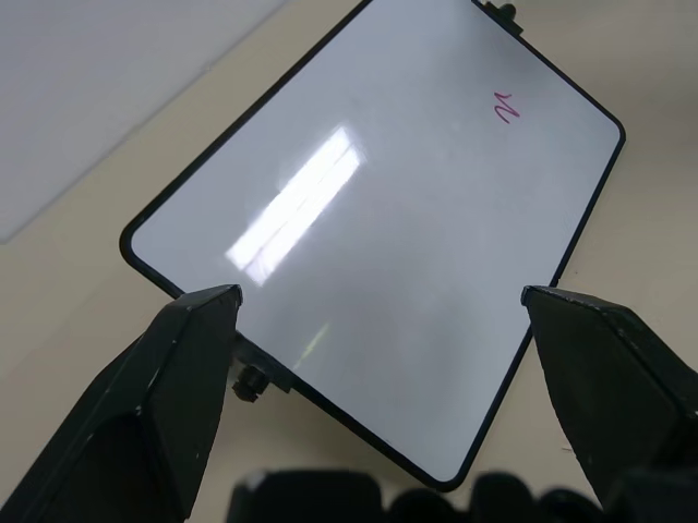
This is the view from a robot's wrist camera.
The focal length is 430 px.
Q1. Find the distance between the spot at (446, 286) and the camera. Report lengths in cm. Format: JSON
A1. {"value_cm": 22.6}

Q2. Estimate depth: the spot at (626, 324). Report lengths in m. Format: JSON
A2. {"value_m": 0.071}

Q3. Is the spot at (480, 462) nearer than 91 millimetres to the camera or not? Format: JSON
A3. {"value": false}

